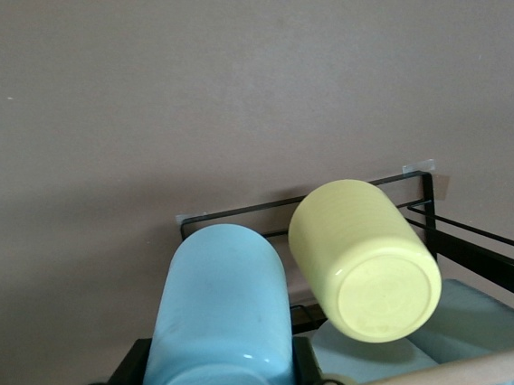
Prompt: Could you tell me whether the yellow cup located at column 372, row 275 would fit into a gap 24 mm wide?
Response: no

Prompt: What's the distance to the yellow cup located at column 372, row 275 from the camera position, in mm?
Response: 161 mm

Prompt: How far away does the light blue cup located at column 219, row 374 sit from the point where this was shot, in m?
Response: 0.119 m

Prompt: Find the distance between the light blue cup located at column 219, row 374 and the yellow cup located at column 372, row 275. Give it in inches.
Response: 3.3 in

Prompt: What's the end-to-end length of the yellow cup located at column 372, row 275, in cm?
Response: 9.5 cm

